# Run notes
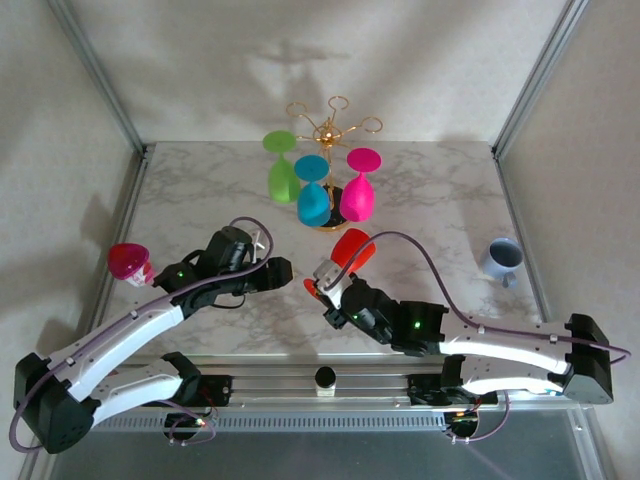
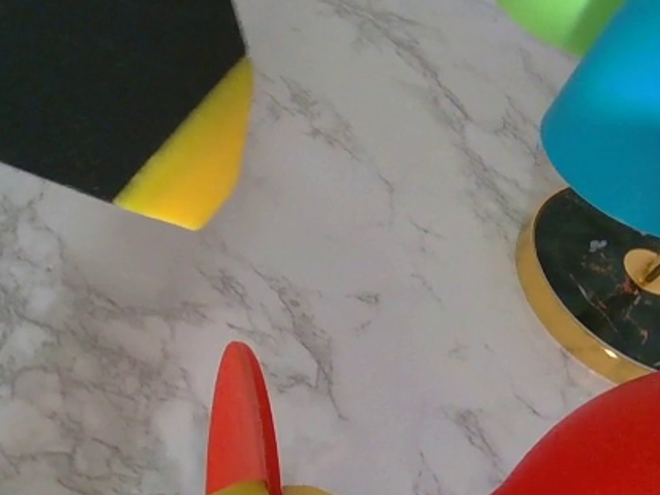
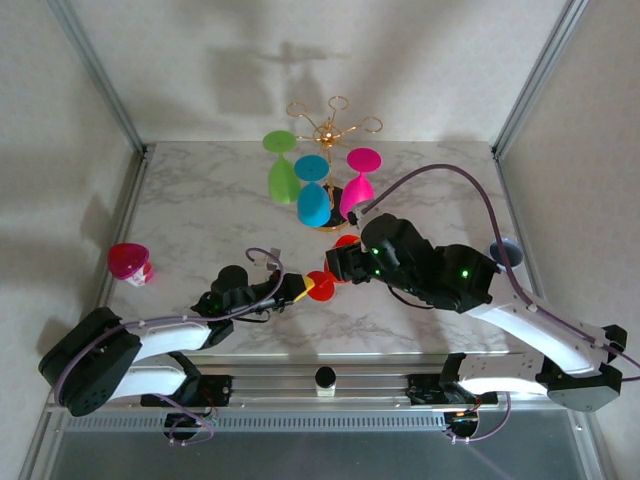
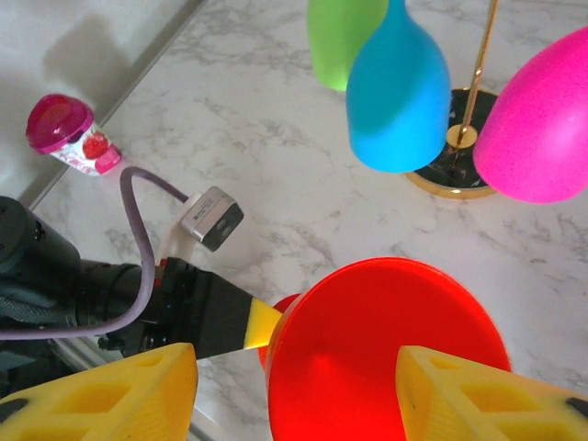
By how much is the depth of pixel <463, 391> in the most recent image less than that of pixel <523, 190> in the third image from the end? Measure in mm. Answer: 388 mm
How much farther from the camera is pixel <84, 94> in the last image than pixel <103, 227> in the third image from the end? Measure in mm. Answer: 315 mm
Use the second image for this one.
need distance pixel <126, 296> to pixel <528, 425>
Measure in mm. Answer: roughly 227 mm
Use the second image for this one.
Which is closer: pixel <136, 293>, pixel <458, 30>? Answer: pixel <136, 293>
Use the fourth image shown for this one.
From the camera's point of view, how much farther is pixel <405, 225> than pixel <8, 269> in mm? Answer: roughly 230 mm
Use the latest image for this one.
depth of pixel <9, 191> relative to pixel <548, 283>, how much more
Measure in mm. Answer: roughly 258 mm
